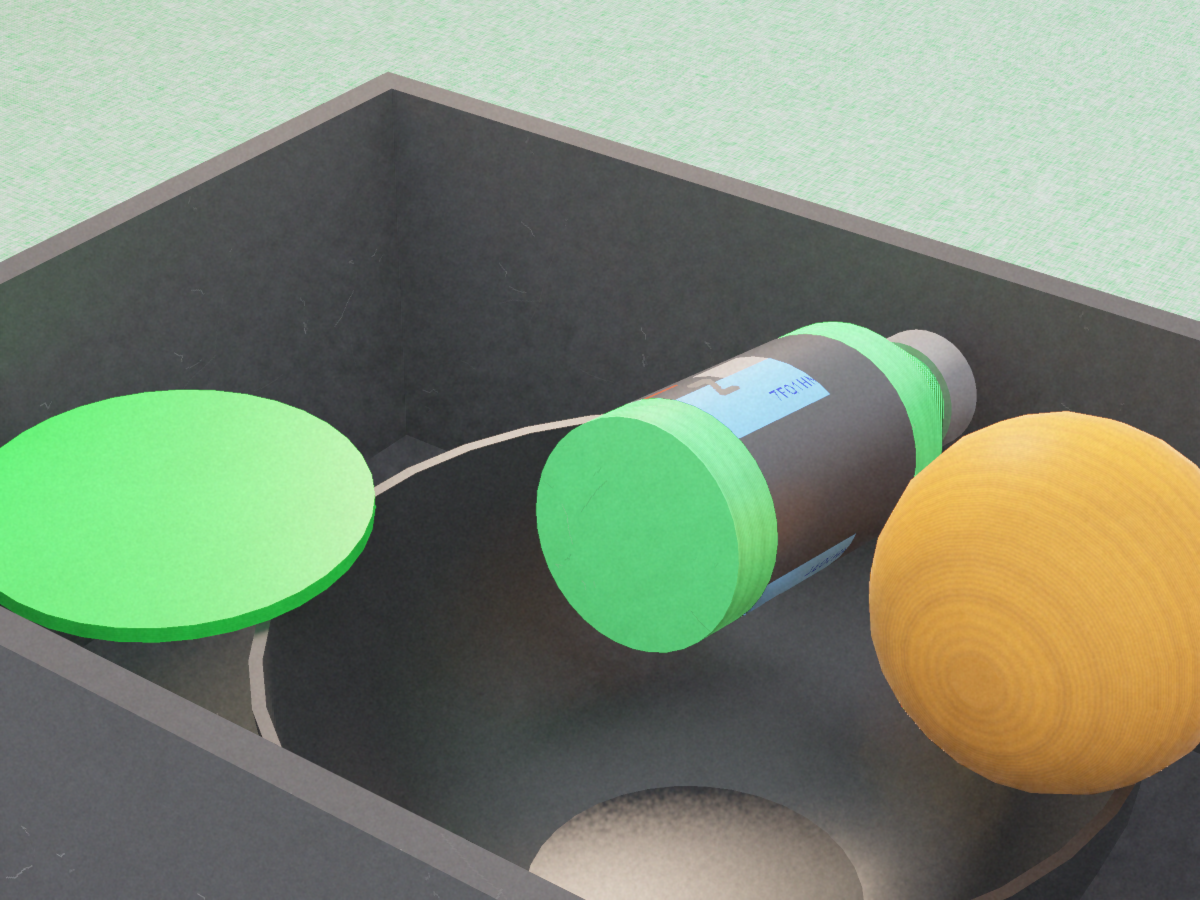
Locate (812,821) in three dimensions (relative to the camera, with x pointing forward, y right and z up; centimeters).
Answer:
(60.1, 5.2, -9.2)

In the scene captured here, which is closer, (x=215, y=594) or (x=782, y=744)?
(x=215, y=594)

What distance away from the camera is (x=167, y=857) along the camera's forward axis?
18.46 inches

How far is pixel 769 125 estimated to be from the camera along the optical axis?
2.81 metres

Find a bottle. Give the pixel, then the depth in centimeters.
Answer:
(744, 478), 50.0 centimeters

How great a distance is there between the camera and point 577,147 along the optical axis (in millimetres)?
668

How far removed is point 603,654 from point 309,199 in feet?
0.53

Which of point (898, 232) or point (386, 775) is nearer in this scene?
point (386, 775)

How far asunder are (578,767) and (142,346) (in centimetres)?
16.2

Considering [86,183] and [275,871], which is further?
[86,183]

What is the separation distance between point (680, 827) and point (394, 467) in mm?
191

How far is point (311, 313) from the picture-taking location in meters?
0.70

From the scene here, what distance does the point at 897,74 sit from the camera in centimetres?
293.4

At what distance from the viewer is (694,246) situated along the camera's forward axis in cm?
65.8

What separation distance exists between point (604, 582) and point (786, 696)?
0.12 metres

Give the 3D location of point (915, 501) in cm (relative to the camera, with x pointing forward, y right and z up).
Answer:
(48.3, 6.3, -1.0)

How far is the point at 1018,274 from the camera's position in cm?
60.5

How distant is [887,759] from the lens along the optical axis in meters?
0.61
